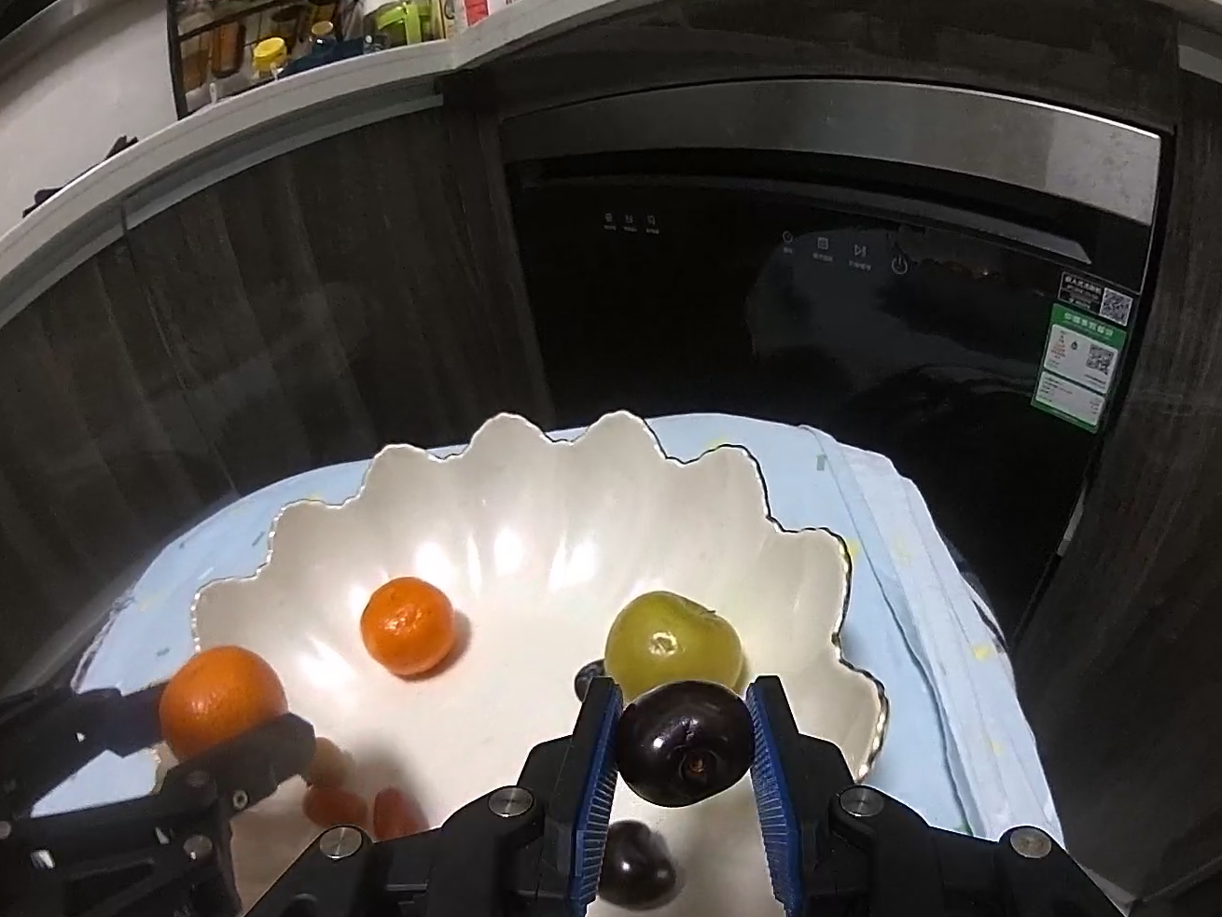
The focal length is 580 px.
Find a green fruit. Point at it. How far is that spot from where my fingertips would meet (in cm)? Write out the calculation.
Where the fingertips would meet: pixel (684, 701), depth ~ 12.9 cm
Green fruit: pixel (661, 638), depth ~ 18.7 cm
Ahead = object depth - fingertip depth = 18.7 - 12.9 = 5.8 cm
Right of the fingertips ~ -0.7 cm
Down from the fingertips ~ -0.5 cm
Distance = sqrt(ahead**2 + right**2 + down**2) = sqrt(5.8**2 + (-0.7)**2 + (-0.5)**2) = 5.9 cm
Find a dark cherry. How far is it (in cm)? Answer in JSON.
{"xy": [687, 735], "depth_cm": 10.1}
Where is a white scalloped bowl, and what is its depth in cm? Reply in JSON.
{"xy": [536, 533], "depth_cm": 26.9}
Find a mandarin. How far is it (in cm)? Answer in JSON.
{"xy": [407, 626], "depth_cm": 22.3}
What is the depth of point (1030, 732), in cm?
18.8
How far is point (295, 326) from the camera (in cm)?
46.2
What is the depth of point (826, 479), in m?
0.302
